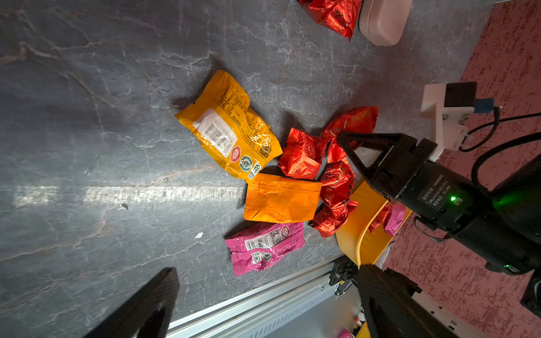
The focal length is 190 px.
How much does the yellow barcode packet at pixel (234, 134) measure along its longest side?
0.089 m

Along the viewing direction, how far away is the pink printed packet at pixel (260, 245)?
0.235 m

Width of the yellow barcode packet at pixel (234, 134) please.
0.055 m

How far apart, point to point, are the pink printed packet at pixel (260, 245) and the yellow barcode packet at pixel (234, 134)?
0.139 m

